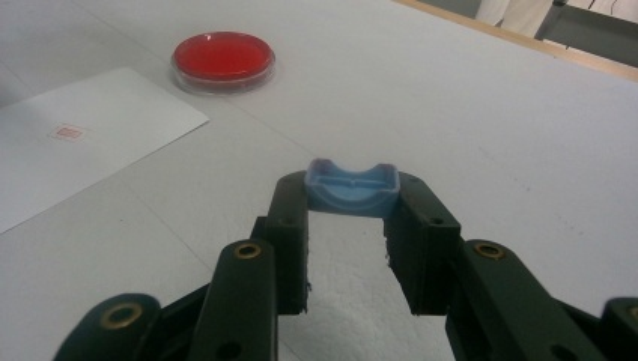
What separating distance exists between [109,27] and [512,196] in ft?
1.203

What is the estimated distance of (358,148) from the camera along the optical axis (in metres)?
0.214

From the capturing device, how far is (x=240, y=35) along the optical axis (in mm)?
279

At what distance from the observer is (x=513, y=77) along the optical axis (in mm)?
300

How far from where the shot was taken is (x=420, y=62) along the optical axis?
0.306m

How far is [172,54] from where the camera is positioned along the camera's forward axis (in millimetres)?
253

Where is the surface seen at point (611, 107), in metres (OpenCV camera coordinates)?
(0.248, -0.061, 0.275)

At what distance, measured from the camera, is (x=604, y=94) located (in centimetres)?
29.0

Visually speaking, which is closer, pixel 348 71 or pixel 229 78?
pixel 229 78

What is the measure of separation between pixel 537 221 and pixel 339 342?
13.2 cm

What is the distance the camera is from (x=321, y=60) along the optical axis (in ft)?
0.963

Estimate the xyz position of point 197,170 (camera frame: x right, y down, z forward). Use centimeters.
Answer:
(-7.0, -0.5, 18.9)

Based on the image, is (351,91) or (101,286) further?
(351,91)

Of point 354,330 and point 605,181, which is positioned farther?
point 605,181

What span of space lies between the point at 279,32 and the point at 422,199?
0.974 feet

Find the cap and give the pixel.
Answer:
[351, 185]

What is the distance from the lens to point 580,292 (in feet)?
0.500

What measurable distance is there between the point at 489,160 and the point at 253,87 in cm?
17.8
